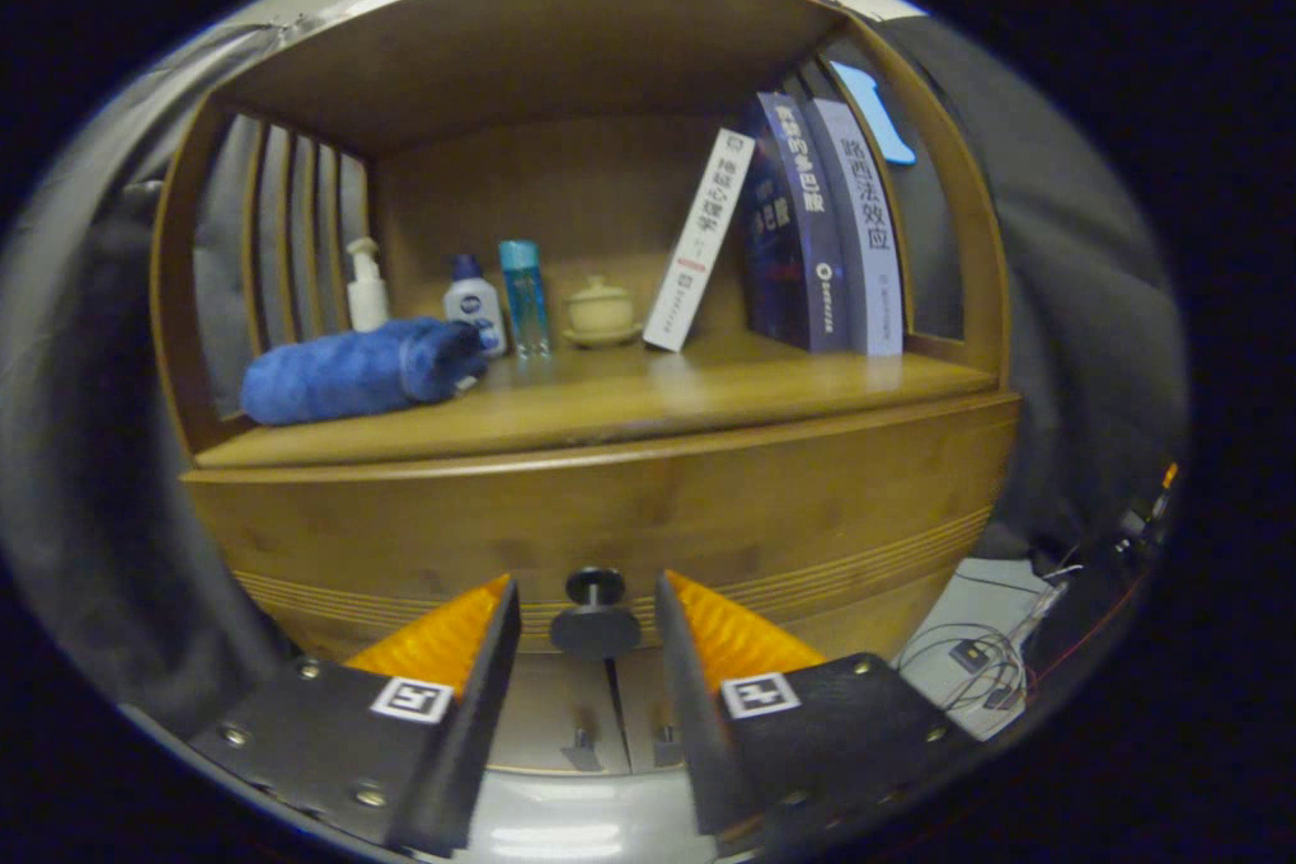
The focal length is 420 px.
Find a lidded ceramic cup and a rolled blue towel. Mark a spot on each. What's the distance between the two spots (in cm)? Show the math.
Lidded ceramic cup: at (601, 310), depth ≈ 38.8 cm
Rolled blue towel: at (358, 371), depth ≈ 22.8 cm
Gap across the image ≈ 17.7 cm
Depth gap = 38.8 − 22.8 = 16.0 cm
Distance = √(gap across the image² + depth gap²) = √(17.7² + 16.0²) = 23.9 cm
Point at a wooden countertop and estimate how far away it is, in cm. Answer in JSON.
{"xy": [658, 400], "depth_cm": 20.2}
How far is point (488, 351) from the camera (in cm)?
43.7
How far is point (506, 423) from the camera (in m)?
0.195
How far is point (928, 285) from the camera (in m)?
0.522
